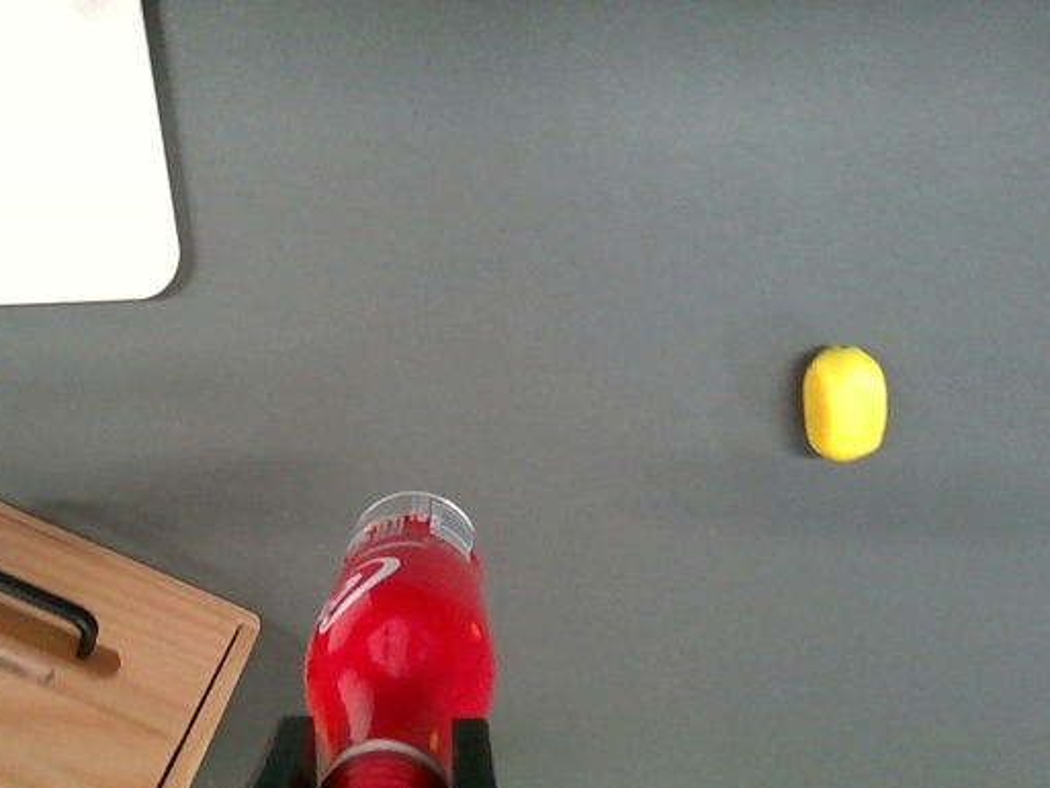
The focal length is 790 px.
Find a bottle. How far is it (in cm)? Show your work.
Pixel: (398, 645)
Edge pixels: (310, 713), (486, 713)
Size in pixels = 486 - 310 = 176 px
Actual size ~ 4.3 cm
Distance = focal length * actual size / size in pixels = 790 * 4.3 / 176 = 19.3 cm
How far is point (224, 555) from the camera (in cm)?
63.7
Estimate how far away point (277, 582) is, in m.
0.645
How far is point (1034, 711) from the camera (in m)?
0.665
